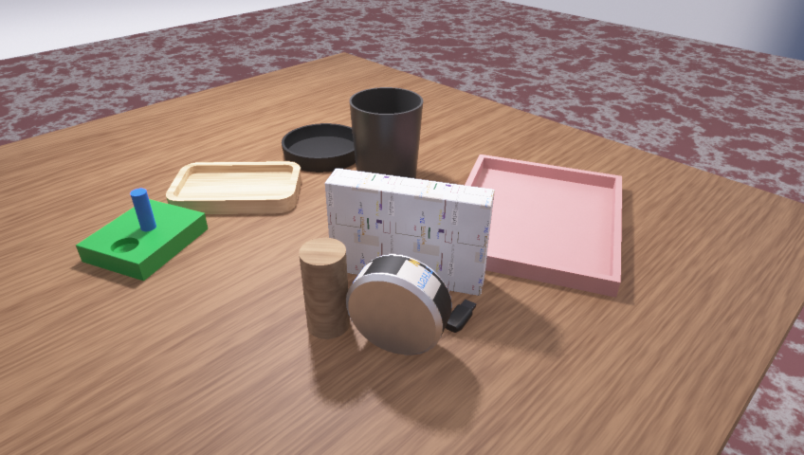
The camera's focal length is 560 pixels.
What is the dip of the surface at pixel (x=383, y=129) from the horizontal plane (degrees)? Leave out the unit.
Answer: 87
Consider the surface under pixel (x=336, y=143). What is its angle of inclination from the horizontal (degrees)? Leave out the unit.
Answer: 0
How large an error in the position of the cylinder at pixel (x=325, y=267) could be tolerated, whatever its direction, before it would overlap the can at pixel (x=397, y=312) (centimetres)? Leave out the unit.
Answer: 0.5
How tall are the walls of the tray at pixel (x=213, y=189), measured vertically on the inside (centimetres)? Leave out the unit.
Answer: 1.1
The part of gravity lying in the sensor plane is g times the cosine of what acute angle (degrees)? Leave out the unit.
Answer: 34
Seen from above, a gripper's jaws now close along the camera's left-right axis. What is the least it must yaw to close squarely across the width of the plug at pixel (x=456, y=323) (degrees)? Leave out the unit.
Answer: 31
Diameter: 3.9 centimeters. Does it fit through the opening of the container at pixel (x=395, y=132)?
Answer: Yes
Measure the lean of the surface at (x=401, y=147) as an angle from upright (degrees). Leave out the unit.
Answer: 3
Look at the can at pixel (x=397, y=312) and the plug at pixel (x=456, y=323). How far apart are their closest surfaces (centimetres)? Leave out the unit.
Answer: 1.5
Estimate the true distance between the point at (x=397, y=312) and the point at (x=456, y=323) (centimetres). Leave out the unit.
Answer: 7.4
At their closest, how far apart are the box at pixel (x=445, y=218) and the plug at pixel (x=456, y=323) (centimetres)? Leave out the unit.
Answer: 1.6
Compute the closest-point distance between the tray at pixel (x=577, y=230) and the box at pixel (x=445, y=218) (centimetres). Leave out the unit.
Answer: 1.3
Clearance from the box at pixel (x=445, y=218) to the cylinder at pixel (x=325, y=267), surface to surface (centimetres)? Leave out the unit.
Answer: 5.4
